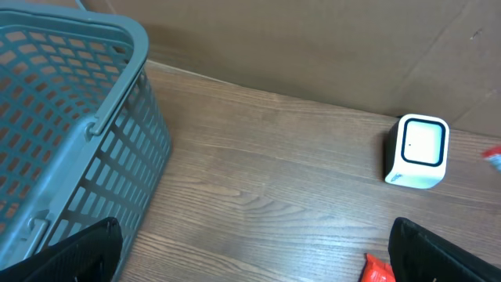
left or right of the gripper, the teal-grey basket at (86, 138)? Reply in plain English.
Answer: The teal-grey basket lies to the gripper's left.
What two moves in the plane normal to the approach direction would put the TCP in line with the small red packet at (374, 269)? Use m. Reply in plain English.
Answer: In the wrist camera view, aligning the jaws with the small red packet at (374, 269) takes a move of 0.212 metres to the right and 0.317 metres down.
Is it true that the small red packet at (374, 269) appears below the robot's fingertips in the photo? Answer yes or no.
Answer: Yes.
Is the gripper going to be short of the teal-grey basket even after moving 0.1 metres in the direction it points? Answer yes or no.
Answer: Yes
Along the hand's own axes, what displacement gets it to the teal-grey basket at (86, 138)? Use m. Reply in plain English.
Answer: Measured from the fingertips in the end effector's frame, the teal-grey basket at (86, 138) lies 0.180 metres to the left, 0.046 metres down and 0.178 metres forward.
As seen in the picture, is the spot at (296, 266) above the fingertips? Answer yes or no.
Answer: No.
